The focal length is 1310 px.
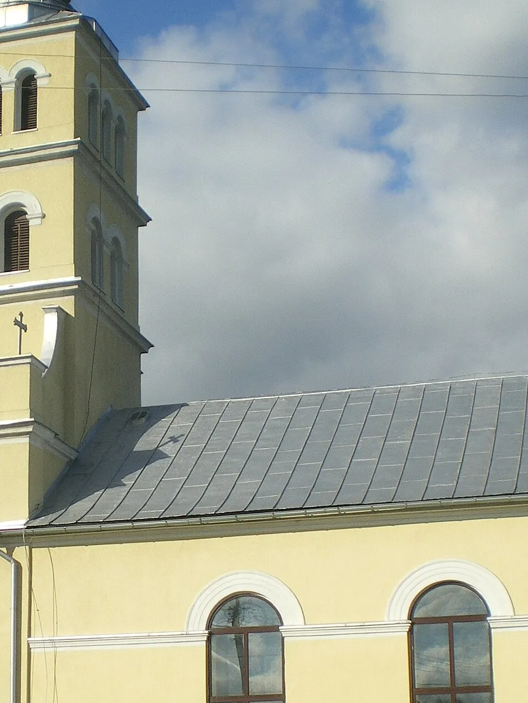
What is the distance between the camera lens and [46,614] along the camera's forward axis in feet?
75.6

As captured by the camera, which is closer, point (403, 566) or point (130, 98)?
point (403, 566)

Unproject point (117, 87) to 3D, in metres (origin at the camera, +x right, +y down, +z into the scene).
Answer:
(-3.44, -6.14, 31.39)

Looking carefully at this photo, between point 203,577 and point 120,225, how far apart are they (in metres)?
11.0

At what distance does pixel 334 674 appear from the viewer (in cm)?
2142

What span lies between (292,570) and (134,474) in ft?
14.5

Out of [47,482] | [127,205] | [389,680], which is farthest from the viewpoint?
[127,205]

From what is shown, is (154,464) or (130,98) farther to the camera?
(130,98)

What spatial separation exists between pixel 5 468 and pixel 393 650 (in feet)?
26.6

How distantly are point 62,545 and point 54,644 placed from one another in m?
1.80

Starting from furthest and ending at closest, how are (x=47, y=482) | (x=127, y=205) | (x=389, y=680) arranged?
(x=127, y=205), (x=47, y=482), (x=389, y=680)

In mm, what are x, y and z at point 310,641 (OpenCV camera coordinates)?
(796, 4886, 21666)

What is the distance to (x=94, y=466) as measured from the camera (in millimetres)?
25781

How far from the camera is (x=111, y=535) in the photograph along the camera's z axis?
23193 mm

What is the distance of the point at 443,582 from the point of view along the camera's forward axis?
70.5ft

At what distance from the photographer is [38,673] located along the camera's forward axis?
22.7 meters

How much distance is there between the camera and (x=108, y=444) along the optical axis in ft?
88.1

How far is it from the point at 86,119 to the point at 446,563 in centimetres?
1358

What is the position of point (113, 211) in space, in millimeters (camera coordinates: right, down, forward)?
(-3467, -3180, 30384)

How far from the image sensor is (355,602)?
2169 cm

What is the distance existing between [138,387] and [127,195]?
445cm

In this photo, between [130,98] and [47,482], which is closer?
[47,482]

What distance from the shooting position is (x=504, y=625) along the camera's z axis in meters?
20.9
